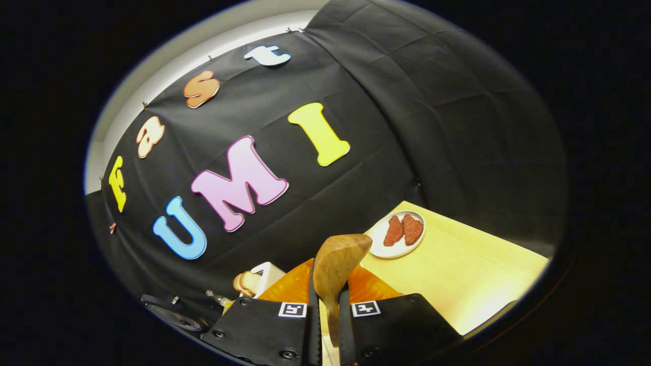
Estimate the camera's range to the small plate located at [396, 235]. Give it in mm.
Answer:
That's 455 mm.
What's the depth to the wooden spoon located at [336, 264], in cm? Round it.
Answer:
I'd estimate 8 cm.
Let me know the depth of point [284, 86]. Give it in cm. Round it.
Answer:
Around 62 cm.
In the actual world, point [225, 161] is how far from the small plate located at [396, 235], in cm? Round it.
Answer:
About 71 cm, straight-line.
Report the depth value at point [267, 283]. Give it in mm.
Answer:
Around 393 mm.
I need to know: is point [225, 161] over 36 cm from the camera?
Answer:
yes
